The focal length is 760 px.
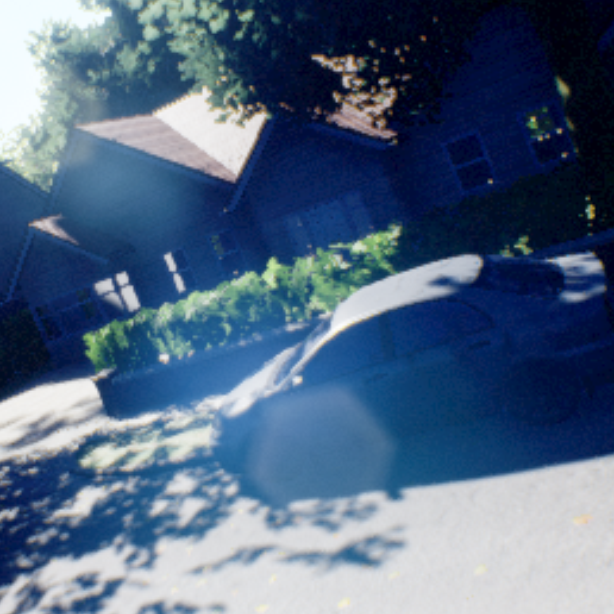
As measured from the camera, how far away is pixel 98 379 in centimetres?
1553

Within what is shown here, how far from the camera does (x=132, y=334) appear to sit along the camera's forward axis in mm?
15449

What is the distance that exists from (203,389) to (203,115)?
1585 centimetres

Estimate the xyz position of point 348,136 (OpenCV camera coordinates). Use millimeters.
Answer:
(1007, -4654, 21000)

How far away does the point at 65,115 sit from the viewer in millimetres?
61291

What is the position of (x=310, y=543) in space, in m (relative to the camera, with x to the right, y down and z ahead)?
(-0.02, 2.23, 7.49)

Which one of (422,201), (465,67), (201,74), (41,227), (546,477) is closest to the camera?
(546,477)

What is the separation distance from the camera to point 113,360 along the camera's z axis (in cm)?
1624

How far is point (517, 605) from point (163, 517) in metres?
5.01

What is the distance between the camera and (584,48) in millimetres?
13523

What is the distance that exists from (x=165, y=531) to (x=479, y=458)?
3.64 m

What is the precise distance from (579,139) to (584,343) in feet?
23.3

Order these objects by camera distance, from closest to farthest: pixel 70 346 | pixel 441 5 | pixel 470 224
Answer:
pixel 441 5 < pixel 470 224 < pixel 70 346

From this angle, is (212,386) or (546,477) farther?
(212,386)

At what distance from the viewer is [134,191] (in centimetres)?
2558

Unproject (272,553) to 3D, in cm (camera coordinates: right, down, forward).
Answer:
(-39, 236, 756)

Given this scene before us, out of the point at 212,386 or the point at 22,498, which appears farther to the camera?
the point at 212,386

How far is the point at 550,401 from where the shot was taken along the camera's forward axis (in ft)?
27.1

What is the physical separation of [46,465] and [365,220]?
2225 cm

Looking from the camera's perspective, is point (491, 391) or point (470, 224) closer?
point (491, 391)

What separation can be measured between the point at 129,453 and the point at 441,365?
617 centimetres

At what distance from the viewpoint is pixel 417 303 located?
8.48 meters

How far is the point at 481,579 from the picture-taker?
6.07 m
